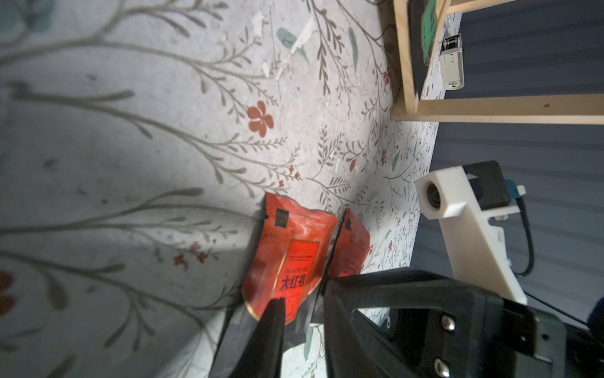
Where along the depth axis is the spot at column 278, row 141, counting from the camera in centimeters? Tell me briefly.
Around 10.5 centimeters.
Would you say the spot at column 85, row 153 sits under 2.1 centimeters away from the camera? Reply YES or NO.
NO
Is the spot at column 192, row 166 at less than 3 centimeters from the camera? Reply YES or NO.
NO
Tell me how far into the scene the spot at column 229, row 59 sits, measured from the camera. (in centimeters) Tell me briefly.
Around 7.8 centimeters.
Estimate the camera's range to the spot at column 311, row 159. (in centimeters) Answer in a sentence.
It's 12.9 centimeters away.
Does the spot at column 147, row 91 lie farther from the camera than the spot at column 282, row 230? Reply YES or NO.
NO
